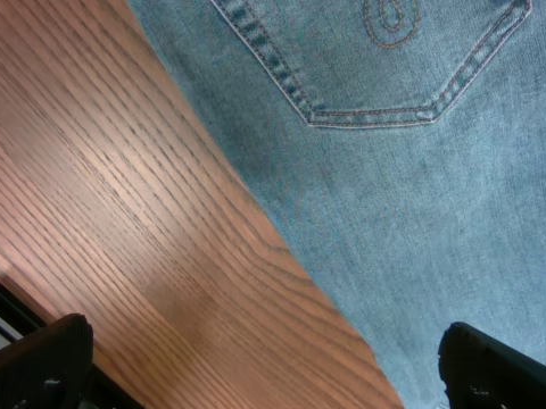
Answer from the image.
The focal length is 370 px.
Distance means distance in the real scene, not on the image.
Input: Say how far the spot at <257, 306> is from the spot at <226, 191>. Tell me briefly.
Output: Best guess: 3.6 in.
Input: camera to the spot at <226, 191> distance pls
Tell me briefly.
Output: It's roughly 8.9 in from the lens.
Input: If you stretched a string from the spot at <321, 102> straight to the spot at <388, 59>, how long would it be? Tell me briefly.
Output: Close to 1.6 in.
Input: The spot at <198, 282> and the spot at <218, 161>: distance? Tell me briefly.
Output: Roughly 3.6 in in a straight line.
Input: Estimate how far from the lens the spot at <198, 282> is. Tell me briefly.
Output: I'd say 10.1 in.
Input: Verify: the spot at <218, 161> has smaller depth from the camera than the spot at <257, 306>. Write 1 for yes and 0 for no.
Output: 1
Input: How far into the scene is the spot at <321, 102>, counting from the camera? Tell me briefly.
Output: I'd say 7.9 in.
